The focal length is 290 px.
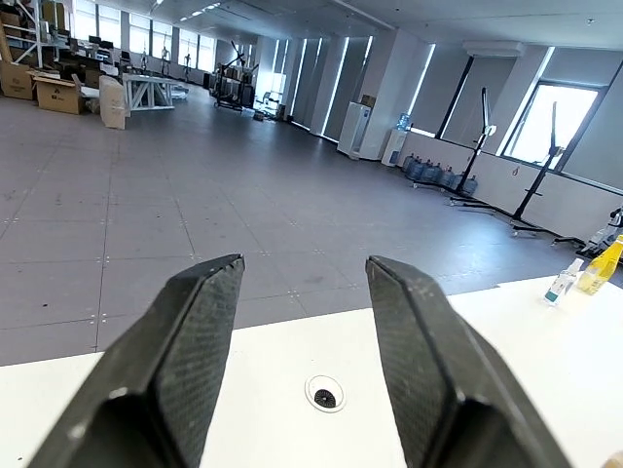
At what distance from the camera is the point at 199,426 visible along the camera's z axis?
0.066m

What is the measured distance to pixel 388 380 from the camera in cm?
7.7

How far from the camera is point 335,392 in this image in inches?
16.21

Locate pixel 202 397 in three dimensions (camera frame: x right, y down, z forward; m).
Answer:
(-0.025, 0.034, 0.068)

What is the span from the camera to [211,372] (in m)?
0.073

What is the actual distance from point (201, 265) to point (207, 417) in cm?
3.8

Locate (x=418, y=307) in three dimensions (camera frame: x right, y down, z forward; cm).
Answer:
(2.3, 1.3, 6.4)

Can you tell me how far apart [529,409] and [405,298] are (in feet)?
0.093

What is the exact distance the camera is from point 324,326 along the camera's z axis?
1.708ft

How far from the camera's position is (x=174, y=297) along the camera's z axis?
0.216 feet

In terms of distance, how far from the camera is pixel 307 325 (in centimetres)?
51.3

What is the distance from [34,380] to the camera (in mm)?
325

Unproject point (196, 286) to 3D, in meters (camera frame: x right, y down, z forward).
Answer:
(-0.027, 0.009, 0.069)

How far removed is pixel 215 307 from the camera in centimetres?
7.6
